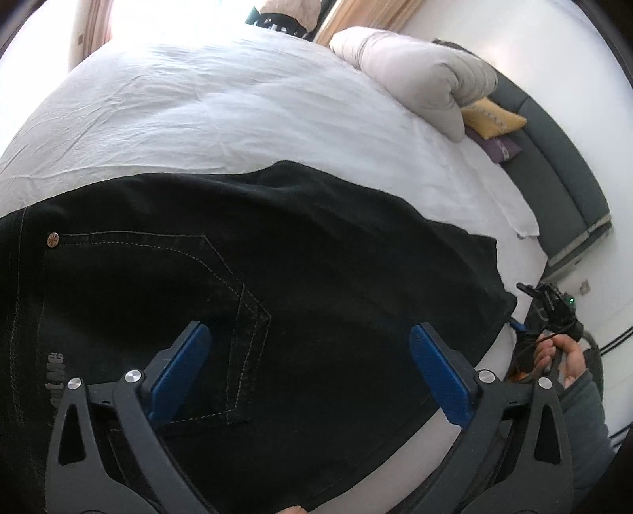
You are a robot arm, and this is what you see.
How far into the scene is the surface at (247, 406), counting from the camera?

12.9 centimeters

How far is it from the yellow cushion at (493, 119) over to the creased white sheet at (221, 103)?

150.4 centimeters

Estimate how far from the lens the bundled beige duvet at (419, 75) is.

72.9 centimeters

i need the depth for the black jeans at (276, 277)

18.0 centimeters

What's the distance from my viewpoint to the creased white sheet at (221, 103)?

27.2 centimeters

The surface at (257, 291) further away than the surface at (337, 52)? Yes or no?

no

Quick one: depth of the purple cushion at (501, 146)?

100.2 centimeters

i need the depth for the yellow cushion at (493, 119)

96.3 centimeters

